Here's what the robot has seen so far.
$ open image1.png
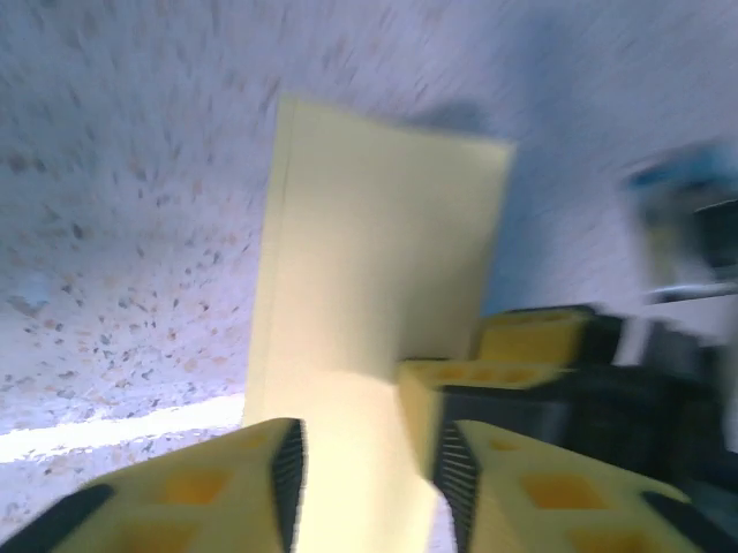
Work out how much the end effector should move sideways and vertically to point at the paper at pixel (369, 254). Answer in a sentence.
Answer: Move 0.3cm left and 0.4cm up.
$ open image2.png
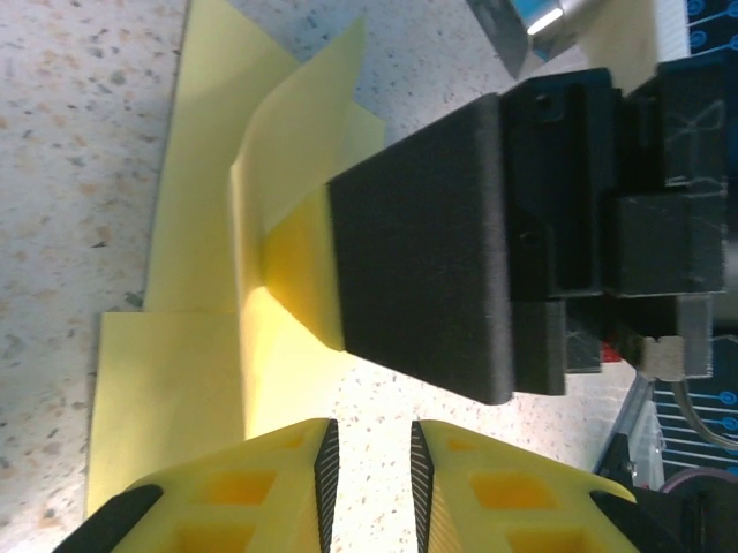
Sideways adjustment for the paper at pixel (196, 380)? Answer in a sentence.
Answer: It's 5.1cm left.
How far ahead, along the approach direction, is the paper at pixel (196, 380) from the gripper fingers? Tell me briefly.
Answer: About 3.2cm.
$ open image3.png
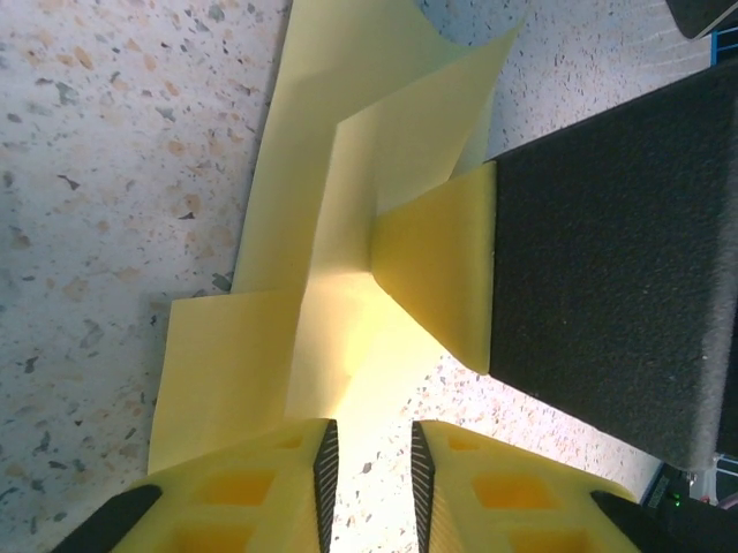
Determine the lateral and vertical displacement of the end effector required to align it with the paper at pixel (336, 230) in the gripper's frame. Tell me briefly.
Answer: 1.0cm left and 3.1cm up in the gripper's frame.
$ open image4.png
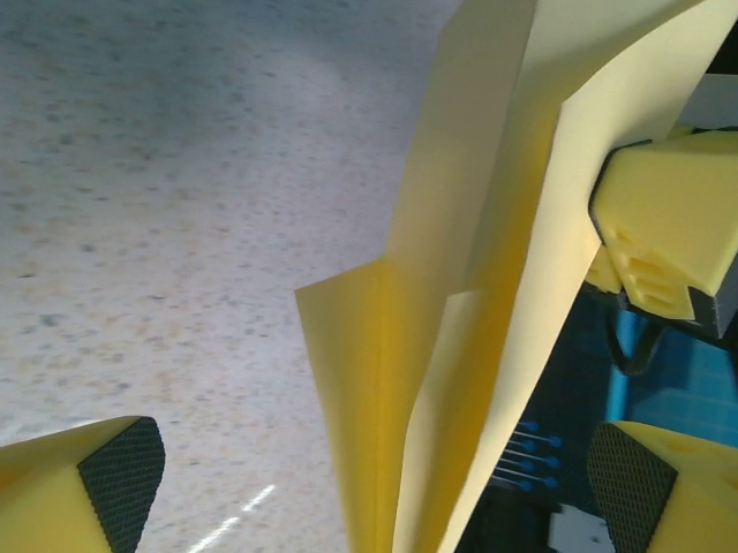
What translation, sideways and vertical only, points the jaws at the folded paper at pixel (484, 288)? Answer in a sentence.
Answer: The move is 2.2cm right and 3.0cm up.
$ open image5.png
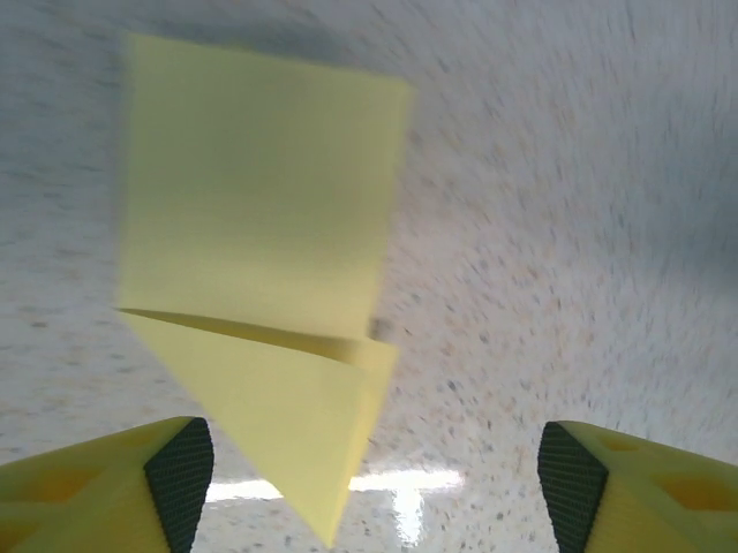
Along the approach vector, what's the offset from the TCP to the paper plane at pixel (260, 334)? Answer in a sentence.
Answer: It's 8.2cm.
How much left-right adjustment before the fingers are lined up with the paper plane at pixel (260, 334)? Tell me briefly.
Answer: For the paper plane at pixel (260, 334): 4.7cm left.
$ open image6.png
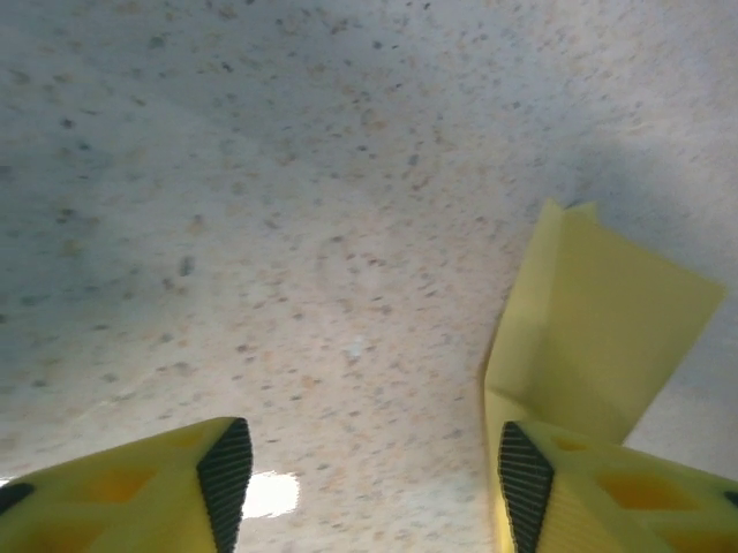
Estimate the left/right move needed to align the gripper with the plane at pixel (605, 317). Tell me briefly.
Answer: For the plane at pixel (605, 317): 11.6cm right.
